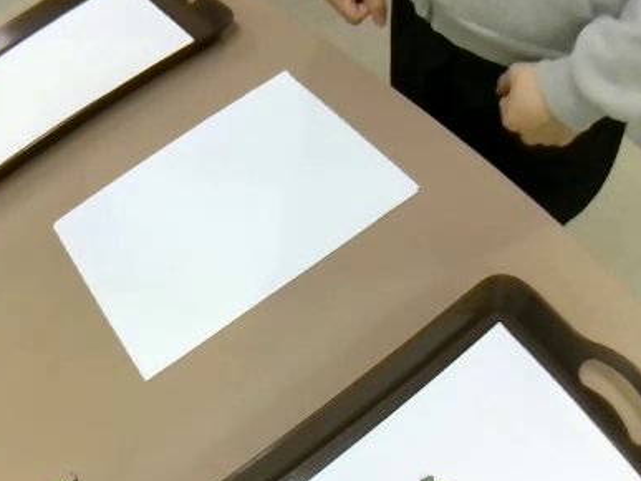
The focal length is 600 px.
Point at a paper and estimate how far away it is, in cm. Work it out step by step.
Pixel: (254, 194)
Edge pixels: (98, 303), (350, 128)
Apparent size = √((350 - 98)² + (303 - 128)²) = 307 px
Physical size ≈ 29.6 cm
Distance = focal length · physical size / apparent size = 600 · 29.6 / 307 = 57.9 cm
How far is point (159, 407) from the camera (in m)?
0.48
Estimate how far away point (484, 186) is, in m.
0.51
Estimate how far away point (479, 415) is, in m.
0.42
